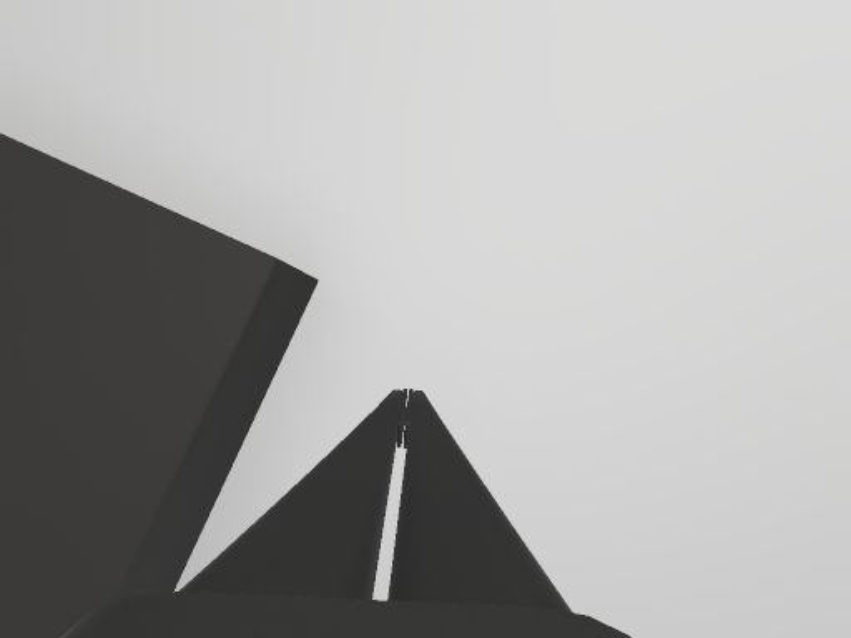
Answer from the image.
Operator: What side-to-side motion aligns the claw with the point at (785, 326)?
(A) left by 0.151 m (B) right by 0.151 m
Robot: B
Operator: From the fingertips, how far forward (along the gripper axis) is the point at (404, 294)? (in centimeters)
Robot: 3.1 cm.
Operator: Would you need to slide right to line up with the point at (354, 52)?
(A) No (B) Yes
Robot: A
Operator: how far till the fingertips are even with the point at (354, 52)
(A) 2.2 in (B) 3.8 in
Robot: A
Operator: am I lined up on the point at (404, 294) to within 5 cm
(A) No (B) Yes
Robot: B
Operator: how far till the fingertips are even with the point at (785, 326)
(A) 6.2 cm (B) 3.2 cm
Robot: B
